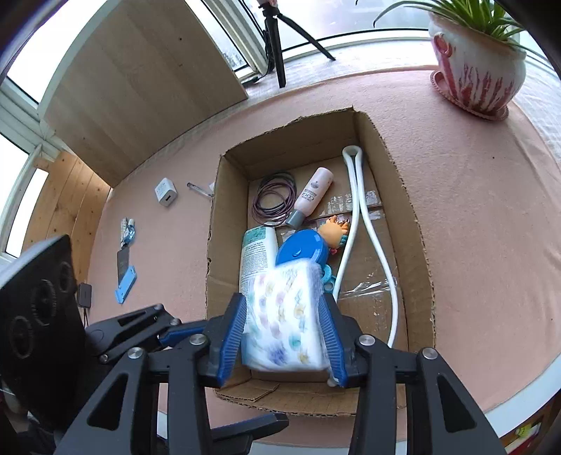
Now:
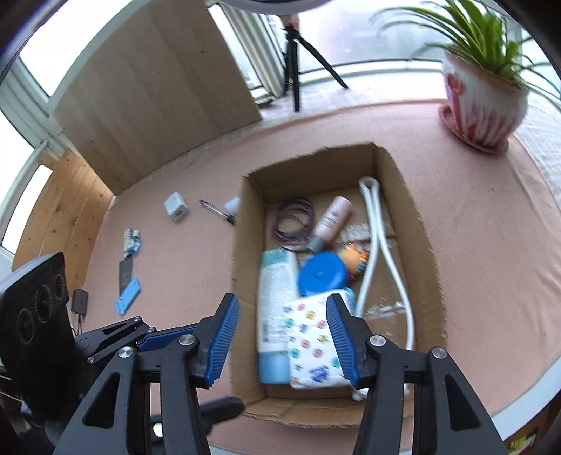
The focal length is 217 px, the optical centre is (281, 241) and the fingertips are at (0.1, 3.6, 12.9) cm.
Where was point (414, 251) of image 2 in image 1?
[400, 223]
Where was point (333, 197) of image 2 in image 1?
[315, 169]
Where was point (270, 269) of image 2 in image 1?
[250, 247]
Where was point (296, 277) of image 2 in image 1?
[275, 254]
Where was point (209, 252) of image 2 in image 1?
[196, 234]
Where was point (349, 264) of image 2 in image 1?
[329, 238]
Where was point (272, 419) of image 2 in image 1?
[247, 403]
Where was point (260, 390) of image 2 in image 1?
[244, 371]
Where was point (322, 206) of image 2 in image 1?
[303, 179]
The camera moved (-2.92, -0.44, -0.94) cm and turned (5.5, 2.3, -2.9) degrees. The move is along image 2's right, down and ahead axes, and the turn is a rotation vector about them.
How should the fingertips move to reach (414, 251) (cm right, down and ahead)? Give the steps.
Same point in image 1: (400, 223)
Lens distortion: too large to triangulate
Estimated depth ≈ 16.4 cm
Right of the camera ≈ 11.6 cm
Down from the camera ≈ 0.9 cm
From the fingertips = (right, down, depth) - fingertips = (11.6, 0.9, 16.4) - (0.1, 3.6, 12.9) = (11.5, -2.7, 3.5) cm
Would the fingertips close on that exact spot? no
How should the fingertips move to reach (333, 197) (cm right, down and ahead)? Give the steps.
Same point in image 1: (315, 169)
Lens distortion: small
Without the rotation = (315, 169) rotated by (-5.5, -2.3, 2.9) degrees = (308, 193)
Disparity in x = 308 - 333 = -25 px
Pixels from centre = 308 - 281 = 27 px
Depth = (focal length * move right - pixels from centre * move ahead) / disparity = (217 * (-2.92) - 27 * (-0.94)) / (-25) = (-633.64 - (-25.38)) / (-25) = -608.26 / (-25) = 24.3 cm
Right of the camera ≈ 6.0 cm
Down from the camera ≈ -5.2 cm
From the fingertips = (right, down, depth) - fingertips = (6.0, -5.2, 24.3) - (0.1, 3.6, 12.9) = (5.9, -8.8, 11.4) cm
Would the fingertips close on that exact spot? no
